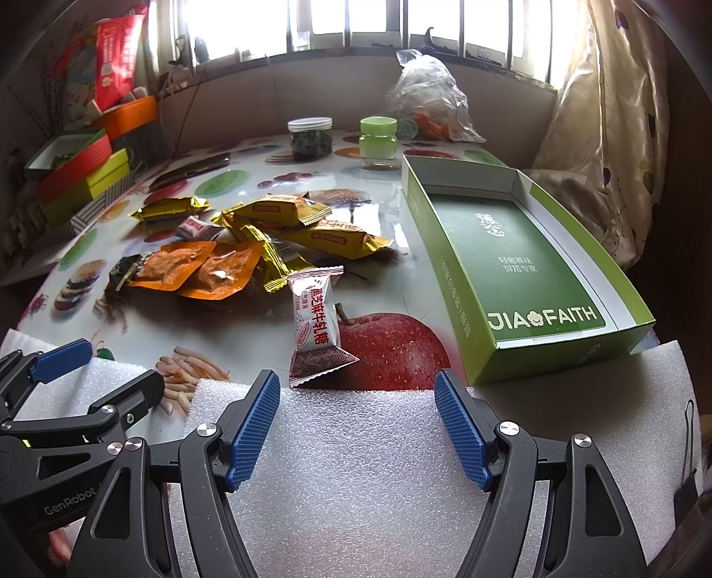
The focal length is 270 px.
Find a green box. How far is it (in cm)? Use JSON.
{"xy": [537, 298], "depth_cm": 16.5}
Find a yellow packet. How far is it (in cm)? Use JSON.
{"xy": [334, 237], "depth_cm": 18.3}
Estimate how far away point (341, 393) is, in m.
0.123
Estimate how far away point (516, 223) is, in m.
0.234
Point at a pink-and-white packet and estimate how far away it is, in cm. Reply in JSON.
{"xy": [320, 354], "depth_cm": 12.8}
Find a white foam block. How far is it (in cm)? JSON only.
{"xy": [359, 486], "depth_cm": 9.1}
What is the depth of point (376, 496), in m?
0.088
